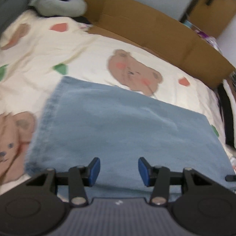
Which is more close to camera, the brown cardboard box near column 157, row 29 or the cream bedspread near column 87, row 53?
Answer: the cream bedspread
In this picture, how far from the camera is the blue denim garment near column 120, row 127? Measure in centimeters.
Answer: 26.2 centimeters
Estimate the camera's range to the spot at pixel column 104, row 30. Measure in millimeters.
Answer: 588 millimeters
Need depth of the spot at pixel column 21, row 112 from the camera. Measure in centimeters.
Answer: 23.4 centimeters
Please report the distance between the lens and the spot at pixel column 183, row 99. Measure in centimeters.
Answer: 43.7 centimeters
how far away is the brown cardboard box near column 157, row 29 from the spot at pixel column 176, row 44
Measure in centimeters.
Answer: 11.1 centimeters
